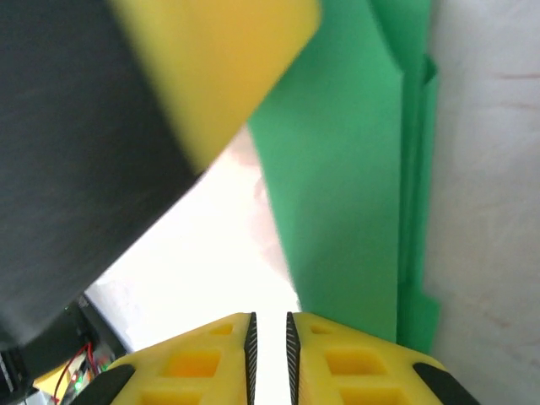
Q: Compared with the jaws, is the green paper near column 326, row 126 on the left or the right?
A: right
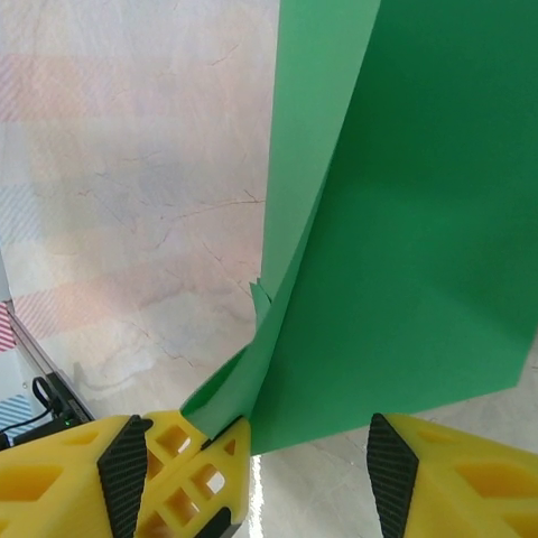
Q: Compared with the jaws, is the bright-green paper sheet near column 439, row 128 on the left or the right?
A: right
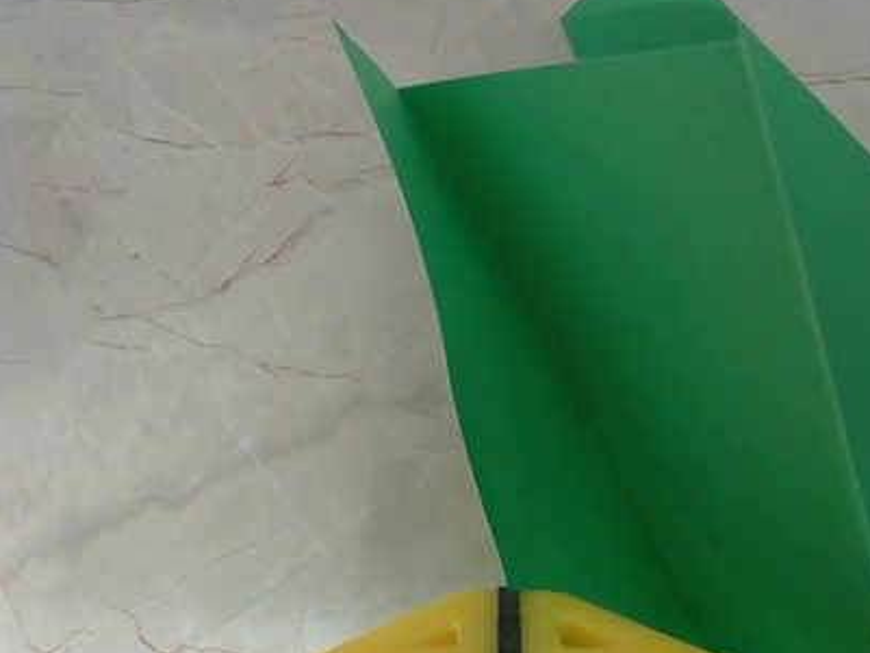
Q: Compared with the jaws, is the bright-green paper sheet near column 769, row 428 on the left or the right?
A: right
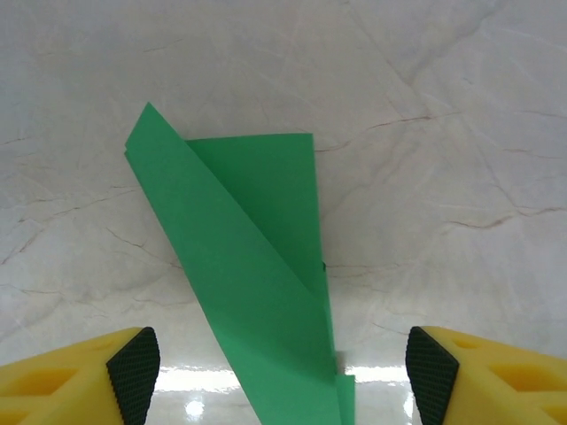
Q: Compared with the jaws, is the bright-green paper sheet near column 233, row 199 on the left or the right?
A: left
